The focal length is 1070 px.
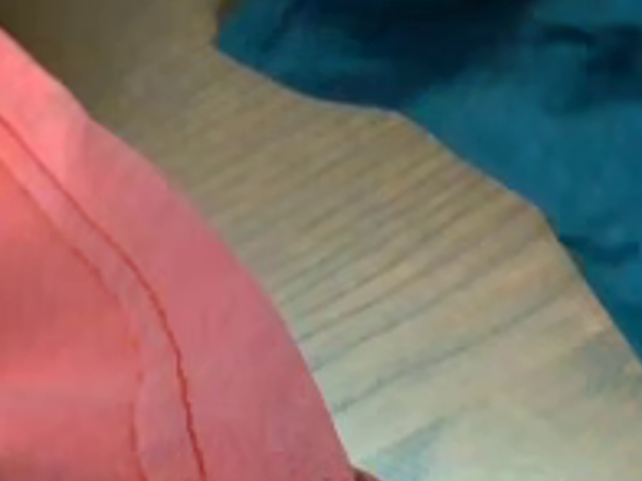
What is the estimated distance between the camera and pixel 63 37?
297 mm

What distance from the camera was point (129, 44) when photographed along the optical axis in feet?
0.978

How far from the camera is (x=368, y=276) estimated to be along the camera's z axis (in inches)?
12.15

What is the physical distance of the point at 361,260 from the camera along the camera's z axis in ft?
1.010

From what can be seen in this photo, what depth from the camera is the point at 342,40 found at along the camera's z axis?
0.283 metres

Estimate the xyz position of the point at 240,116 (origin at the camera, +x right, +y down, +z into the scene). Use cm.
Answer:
(-2.2, -3.6, 30.2)

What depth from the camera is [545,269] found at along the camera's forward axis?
1.020 ft

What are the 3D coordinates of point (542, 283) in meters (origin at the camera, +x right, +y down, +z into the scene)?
(0.065, 0.012, 0.311)

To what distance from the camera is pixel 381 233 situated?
307 millimetres

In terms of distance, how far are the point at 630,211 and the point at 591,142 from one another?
0.026 meters

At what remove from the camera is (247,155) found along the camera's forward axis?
0.303 meters

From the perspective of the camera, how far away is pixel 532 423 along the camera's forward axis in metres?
0.316

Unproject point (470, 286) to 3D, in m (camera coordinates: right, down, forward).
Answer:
(0.044, 0.013, 0.310)

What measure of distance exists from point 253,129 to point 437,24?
0.196ft

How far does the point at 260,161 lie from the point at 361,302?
50mm
